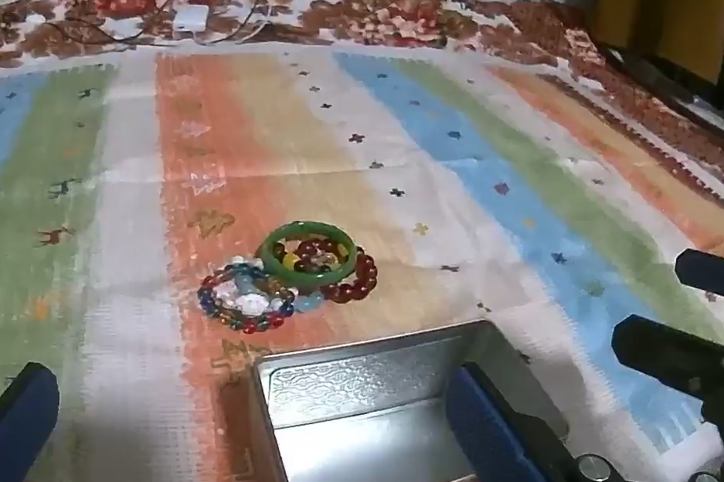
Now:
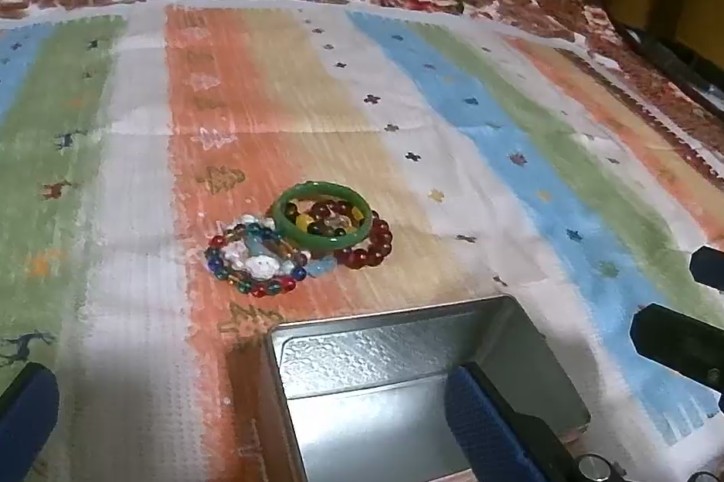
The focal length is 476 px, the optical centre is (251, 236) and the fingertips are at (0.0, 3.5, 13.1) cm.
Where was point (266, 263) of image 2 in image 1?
[255, 300]
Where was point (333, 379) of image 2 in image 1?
[321, 408]
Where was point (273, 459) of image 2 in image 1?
out of view
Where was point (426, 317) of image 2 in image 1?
[410, 343]
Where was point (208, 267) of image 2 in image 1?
[200, 307]
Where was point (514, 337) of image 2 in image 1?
[497, 358]
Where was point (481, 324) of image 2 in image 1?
[464, 346]
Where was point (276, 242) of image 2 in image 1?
[265, 280]
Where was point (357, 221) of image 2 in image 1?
[342, 257]
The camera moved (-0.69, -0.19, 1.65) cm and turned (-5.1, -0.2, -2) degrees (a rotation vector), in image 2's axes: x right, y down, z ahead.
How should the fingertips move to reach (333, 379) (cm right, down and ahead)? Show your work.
Same point in image 1: (321, 408)
Lens distortion: small
Without the rotation = (321, 408) rotated by (5.1, 0.2, 2) degrees = (316, 364)
Disparity in x = 316 − 333 = -17 px
Pixels from centre = 316 − 251 = 65 px
Depth = (focal length × move right − pixels from centre × move ahead) / disparity = (476 × (-0.69) − 65 × 1.65) / (-17) = (-328.44 − 107.25) / (-17) = -435.69 / (-17) = 25.6 cm
Right of the camera ≈ 4.6 cm
Down from the camera ≈ 8.0 cm
Offset = (right, down, depth) − fingertips = (4.6, 8.0, 25.6) − (0.0, 3.5, 13.1) = (4.6, 4.5, 12.5) cm
Between the fingers? no
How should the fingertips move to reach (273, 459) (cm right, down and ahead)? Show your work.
Same point in image 1: out of view, so can't triangulate
Depth ≈ 20.8 cm
Right of the camera ≈ 1.0 cm
Down from the camera ≈ 10.5 cm
Offset = (right, down, depth) − fingertips = (1.0, 10.5, 20.8) − (0.0, 3.5, 13.1) = (1.0, 7.0, 7.7) cm
Between the fingers? no
